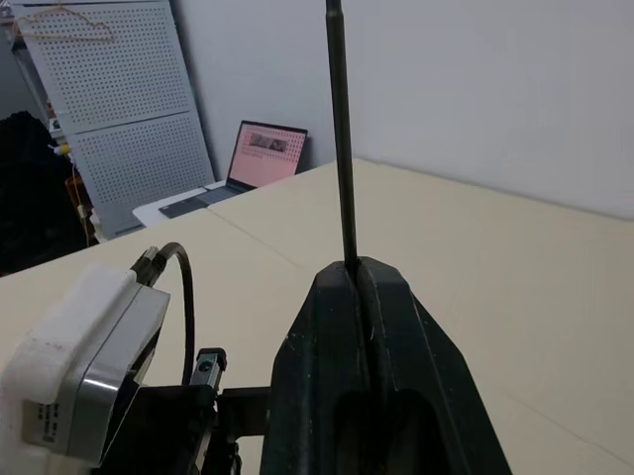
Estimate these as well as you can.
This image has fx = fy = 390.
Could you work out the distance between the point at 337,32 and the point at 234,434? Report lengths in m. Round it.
0.17 m

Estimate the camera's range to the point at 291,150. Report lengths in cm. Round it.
101 cm

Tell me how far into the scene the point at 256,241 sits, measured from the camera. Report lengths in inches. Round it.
24 in

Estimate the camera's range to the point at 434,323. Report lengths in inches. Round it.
3 in

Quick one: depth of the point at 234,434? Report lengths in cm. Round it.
18 cm

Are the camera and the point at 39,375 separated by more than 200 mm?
no

